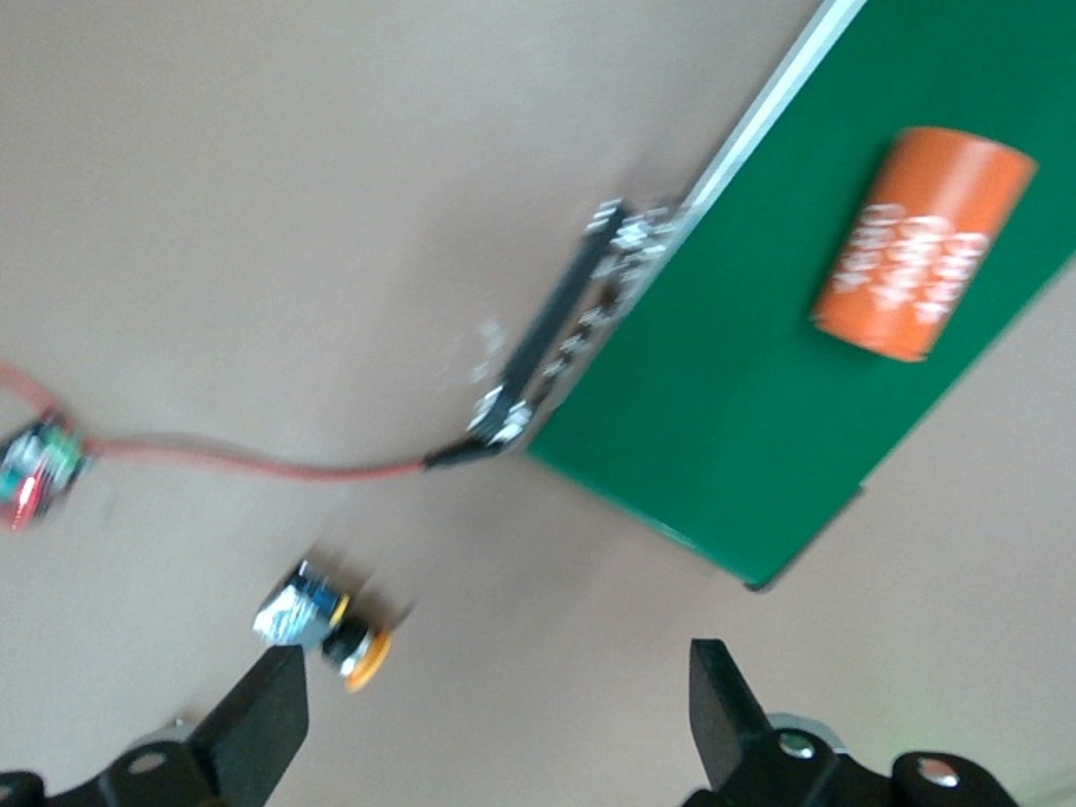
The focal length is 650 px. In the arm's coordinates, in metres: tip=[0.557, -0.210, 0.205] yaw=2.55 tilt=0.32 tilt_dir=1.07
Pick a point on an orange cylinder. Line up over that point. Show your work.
Orange cylinder: pixel (944, 197)
Where the gripper would land: (510, 419)
Offset right in the picture ~ 0.171 m
Offset up in the picture ~ 0.097 m
Picture right, in the arm's axes = (cos(yaw), sin(yaw)) = (cos(2.55), sin(2.55)) = (-0.830, 0.558)
Picture up, in the arm's axes = (-sin(yaw), cos(yaw)) = (-0.558, -0.830)
Move = offset right * picture right + offset up * picture up = 0.171 * (-0.830, 0.558) + 0.097 * (-0.558, -0.830) = (-0.196, 0.015) m
Target = tip + move = (0.557, -0.210) + (-0.196, 0.015) = (0.361, -0.195) m
Distance to move = sqrt((-0.196)**2 + 0.015**2) = 0.197 m
Lined up to begin with (within 0.02 m)? 0.197 >= 0.02, so no
